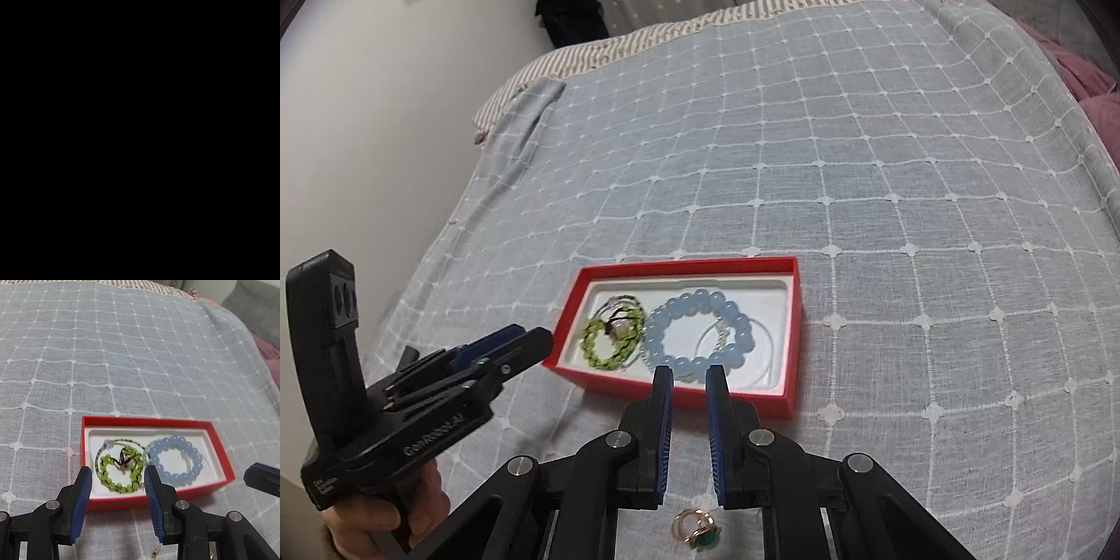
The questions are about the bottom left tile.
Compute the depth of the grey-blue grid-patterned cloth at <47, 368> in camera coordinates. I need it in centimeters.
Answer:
31cm
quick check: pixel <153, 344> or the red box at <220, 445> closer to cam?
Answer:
The red box at <220, 445>
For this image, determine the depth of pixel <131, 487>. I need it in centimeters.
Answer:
17cm
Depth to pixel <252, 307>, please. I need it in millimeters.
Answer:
970mm
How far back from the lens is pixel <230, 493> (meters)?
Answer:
0.24m
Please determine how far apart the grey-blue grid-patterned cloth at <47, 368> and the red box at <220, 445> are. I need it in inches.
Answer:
13in
